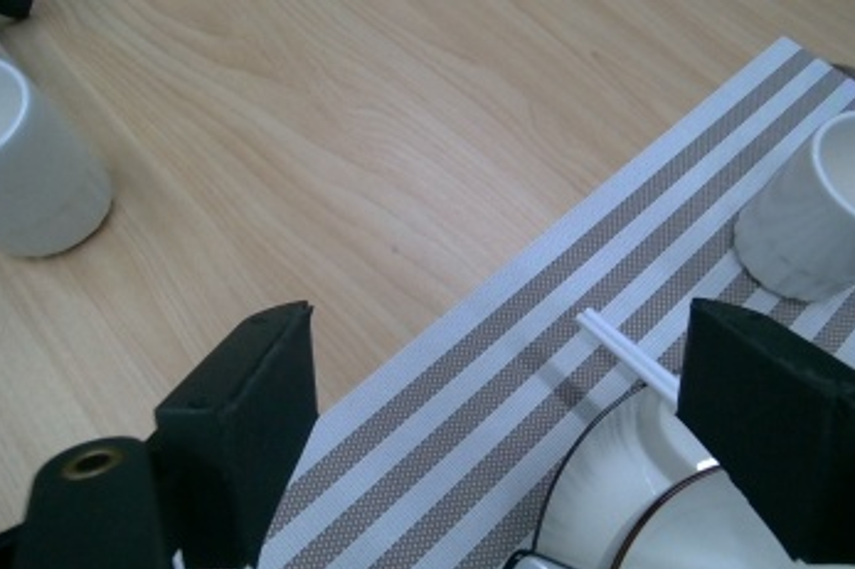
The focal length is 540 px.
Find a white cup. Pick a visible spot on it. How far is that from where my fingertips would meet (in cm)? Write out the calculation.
Where the fingertips would meet: pixel (494, 336), depth ~ 11.2 cm
White cup: pixel (20, 178), depth ~ 21.1 cm
Ahead = object depth - fingertip depth = 21.1 - 11.2 = 9.9 cm
Right of the fingertips ~ -18.1 cm
Down from the fingertips ~ -5.6 cm
Total distance = sqrt(ahead**2 + right**2 + down**2) = sqrt(9.9**2 + (-18.1)**2 + (-5.6)**2) = 21.4 cm
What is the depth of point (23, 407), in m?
0.23
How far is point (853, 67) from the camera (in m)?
0.34
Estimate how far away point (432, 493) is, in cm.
22.1
